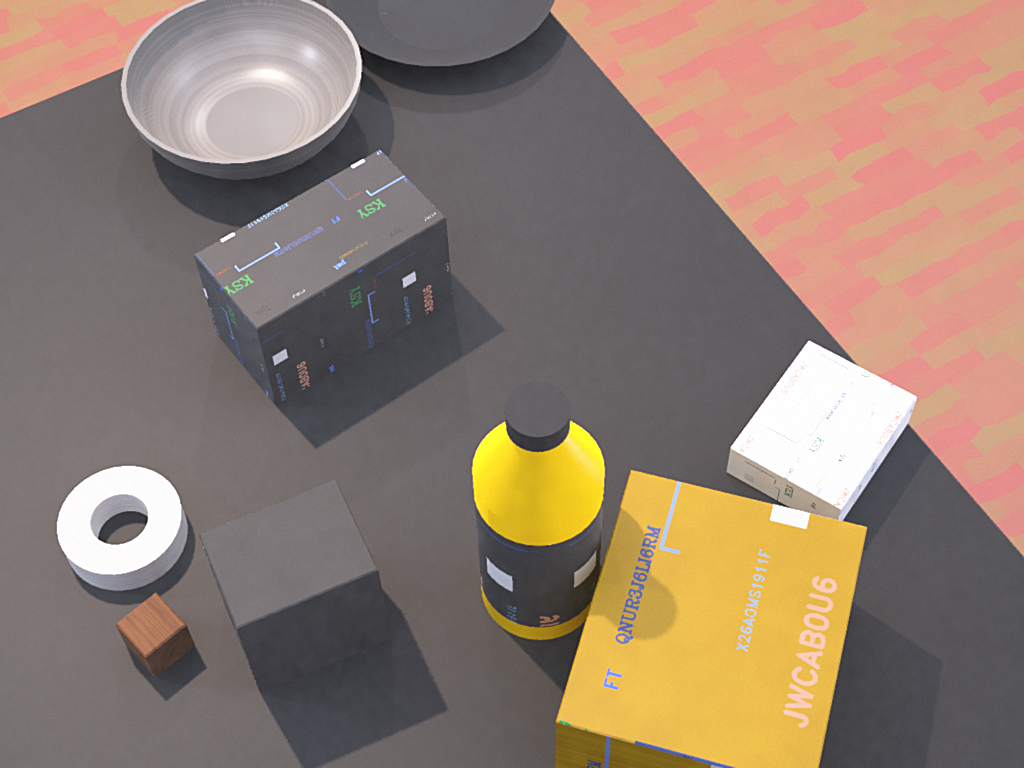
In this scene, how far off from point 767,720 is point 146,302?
0.466 metres

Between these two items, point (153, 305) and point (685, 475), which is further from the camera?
point (153, 305)

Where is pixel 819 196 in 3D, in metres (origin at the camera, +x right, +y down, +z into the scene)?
(0.392, -0.239, 2.098)

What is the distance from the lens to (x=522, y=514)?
0.769m

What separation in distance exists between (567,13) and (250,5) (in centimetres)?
125.5

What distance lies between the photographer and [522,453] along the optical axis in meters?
0.755

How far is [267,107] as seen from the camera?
3.565 ft

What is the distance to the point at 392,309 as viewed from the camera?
966 millimetres

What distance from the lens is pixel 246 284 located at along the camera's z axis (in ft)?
2.993

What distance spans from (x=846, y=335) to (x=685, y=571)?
122.0 cm

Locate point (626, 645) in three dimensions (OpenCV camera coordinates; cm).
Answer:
(5.5, 12.5, 78.5)

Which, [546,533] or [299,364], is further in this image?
[299,364]

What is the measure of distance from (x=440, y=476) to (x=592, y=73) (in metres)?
0.327

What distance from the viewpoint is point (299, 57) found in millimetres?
1098

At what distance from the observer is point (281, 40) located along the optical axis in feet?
3.609

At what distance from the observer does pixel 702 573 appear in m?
0.806

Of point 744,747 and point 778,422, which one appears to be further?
point 778,422

